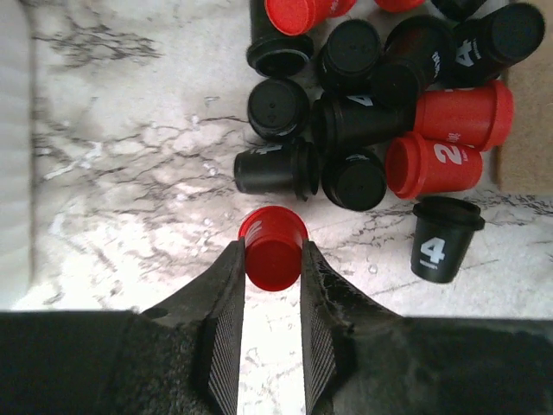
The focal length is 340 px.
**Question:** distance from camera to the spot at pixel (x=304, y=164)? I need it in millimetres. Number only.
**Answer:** 176

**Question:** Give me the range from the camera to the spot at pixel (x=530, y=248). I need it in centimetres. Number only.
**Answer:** 20.3

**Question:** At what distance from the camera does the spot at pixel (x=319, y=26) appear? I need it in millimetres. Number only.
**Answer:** 195

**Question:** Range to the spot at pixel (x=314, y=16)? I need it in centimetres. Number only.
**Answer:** 15.3

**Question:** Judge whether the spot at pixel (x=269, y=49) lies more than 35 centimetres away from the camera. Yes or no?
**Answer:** No

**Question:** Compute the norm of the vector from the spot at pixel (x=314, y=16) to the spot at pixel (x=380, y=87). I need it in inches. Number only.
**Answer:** 1.8

